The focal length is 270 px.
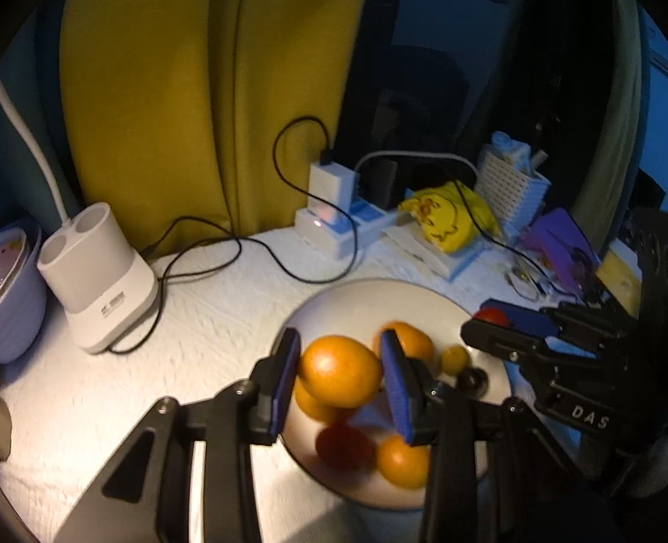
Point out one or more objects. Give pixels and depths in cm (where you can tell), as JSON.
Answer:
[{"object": "white plate", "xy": [362, 303], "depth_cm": 21.6}, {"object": "small yellow fruit", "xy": [454, 358], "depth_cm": 17.8}, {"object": "lilac bowl", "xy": [13, 290]}]

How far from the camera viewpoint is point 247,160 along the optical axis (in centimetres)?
23.1

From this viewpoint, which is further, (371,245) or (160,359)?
(371,245)

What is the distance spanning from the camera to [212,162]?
21.0cm

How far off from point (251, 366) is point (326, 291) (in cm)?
8.1

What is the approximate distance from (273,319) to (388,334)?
0.418ft

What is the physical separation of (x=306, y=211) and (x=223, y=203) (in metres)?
0.094

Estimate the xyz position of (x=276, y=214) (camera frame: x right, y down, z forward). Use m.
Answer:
(-0.066, -0.066, 0.297)

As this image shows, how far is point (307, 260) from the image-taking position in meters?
0.278

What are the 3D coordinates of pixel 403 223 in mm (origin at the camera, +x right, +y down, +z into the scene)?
(86, -60, 322)

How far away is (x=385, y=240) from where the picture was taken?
0.317 meters

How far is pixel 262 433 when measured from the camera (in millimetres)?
66

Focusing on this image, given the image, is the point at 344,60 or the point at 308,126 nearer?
the point at 344,60

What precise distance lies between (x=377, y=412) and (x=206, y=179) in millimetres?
244

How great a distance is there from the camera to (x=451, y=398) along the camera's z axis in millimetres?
72

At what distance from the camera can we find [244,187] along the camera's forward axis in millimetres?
253

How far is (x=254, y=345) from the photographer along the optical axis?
19.6 centimetres

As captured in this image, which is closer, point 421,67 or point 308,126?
point 308,126
